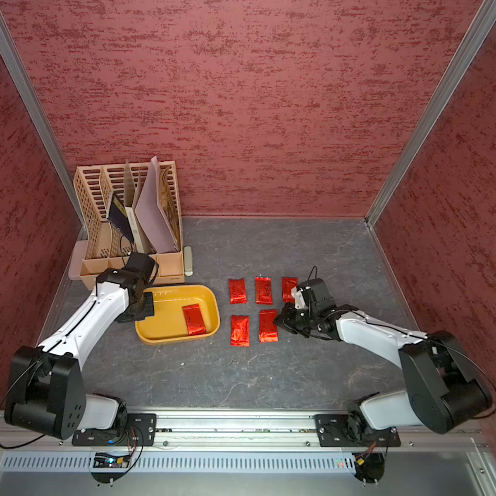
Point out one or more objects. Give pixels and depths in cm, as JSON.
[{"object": "brown cardboard sheet", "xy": [128, 180], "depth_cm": 101.3}, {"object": "dark blue booklet", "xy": [116, 216], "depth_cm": 99.9}, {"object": "beige desk file organizer", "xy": [128, 210], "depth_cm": 84.1}]
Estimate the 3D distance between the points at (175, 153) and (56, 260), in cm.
56.3
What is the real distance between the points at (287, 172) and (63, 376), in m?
0.950
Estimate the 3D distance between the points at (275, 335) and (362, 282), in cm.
39.4
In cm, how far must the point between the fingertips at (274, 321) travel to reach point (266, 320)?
2.5
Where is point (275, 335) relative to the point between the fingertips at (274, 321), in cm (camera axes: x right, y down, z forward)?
-0.2, 3.6, -2.5
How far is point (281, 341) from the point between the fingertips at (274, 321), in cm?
6.5
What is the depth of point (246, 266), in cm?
108.7
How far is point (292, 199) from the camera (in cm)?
120.8
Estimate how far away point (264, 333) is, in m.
0.898
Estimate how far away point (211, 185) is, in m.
1.145
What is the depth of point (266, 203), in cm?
121.6
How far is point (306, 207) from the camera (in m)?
1.241
